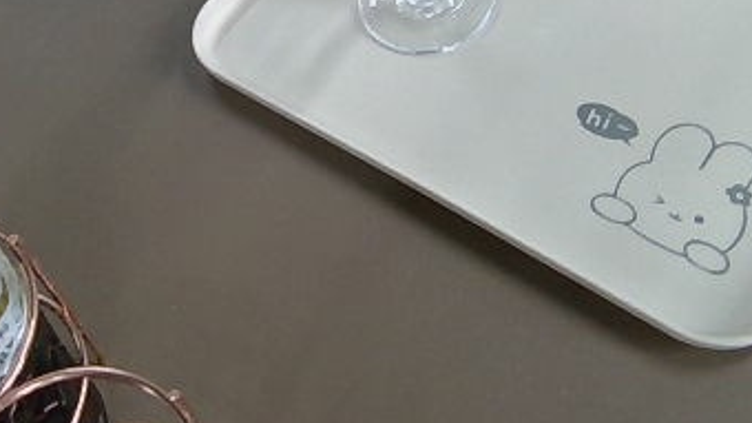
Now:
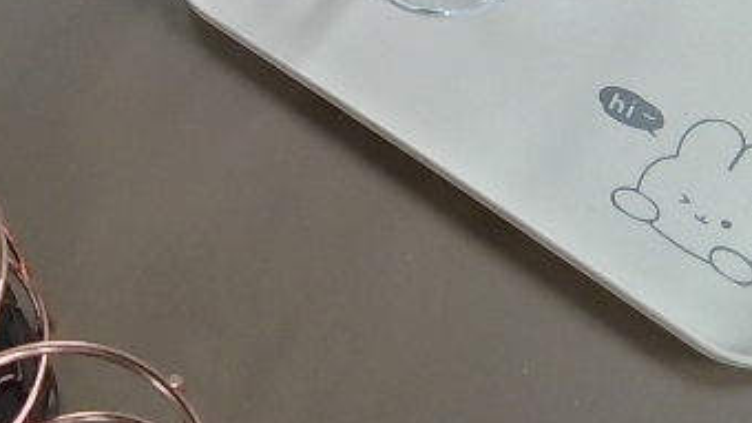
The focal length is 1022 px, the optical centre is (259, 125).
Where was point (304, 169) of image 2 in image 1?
[313, 204]
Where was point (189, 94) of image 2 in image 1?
[210, 147]
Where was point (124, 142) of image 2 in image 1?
[156, 195]
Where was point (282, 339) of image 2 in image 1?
[299, 357]
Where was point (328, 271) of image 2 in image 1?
[338, 293]
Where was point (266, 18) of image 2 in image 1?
[274, 73]
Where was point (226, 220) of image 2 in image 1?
[247, 256]
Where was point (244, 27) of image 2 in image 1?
[255, 83]
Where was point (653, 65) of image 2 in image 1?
[626, 80]
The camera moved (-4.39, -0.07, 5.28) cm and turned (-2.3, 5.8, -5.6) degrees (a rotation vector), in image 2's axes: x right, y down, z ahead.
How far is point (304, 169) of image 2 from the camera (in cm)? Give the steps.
Same point in image 1: (313, 204)
Lens distortion: small
Corrected for the turn = (313, 204) rotated by (2.3, -5.8, 5.6) degrees = (204, 163)
Shift in x = 204 - 304 = -100 px
Pixels from centre = 204 - 259 = -55 px
Depth = (focal length * move right - pixels from centre * move ahead) / shift = (1022 * (-4.39) - (-55) * 5.28) / (-100) = (-4486.58 - (-290.4)) / (-100) = -4196.18 / (-100) = 42.0 cm
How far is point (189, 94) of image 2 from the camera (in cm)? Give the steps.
Same point in image 1: (210, 147)
Lens distortion: small
Corrected for the turn = (210, 147) rotated by (2.3, -5.8, 5.6) degrees = (106, 96)
Shift in x = 106 - 189 = -83 px
Pixels from centre = 106 - 259 = -153 px
Depth = (focal length * move right - pixels from centre * move ahead) / shift = (1022 * (-4.39) - (-153) * 5.28) / (-83) = (-4486.58 - (-807.84)) / (-83) = -3678.74 / (-83) = 44.3 cm
